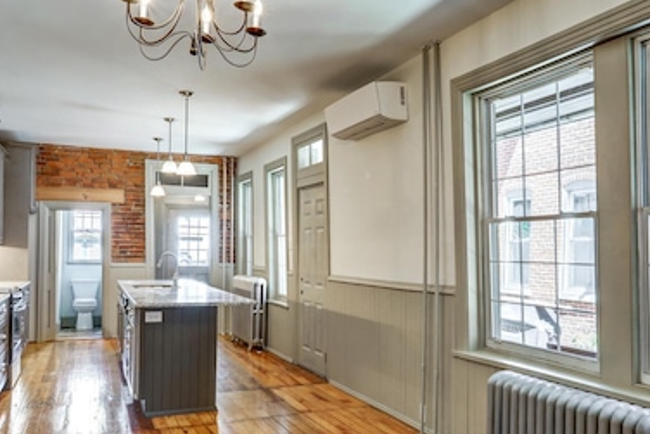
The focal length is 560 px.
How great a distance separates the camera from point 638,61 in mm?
2615

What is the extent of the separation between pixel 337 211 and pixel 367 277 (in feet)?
2.79

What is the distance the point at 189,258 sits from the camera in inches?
336

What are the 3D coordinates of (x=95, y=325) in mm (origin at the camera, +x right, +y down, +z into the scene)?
(-3625, 1752, 9006)

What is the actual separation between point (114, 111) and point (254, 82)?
191 centimetres

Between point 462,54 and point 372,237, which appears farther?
point 372,237

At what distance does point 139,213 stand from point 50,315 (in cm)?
186

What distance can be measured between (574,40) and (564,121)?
42cm

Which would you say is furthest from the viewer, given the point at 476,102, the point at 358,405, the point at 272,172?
the point at 272,172

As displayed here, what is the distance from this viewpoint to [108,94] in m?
5.38

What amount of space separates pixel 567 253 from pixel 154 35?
293 centimetres

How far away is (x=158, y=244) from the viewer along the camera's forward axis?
8.36 meters

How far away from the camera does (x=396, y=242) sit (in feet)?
14.3

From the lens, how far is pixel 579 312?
2873 mm

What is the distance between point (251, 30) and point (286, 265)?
16.1 ft

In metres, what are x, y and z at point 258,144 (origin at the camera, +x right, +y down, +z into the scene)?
(-0.88, -0.94, 7.73)

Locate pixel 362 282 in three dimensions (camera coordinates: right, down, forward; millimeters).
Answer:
(328, 581, 4867)

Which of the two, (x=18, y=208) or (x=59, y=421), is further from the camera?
(x=18, y=208)

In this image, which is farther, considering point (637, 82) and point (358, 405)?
point (358, 405)

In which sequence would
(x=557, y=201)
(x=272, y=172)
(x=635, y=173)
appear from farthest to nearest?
(x=272, y=172) > (x=557, y=201) > (x=635, y=173)

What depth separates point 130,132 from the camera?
706cm

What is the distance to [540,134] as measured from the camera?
322 centimetres

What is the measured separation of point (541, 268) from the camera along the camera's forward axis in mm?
3144
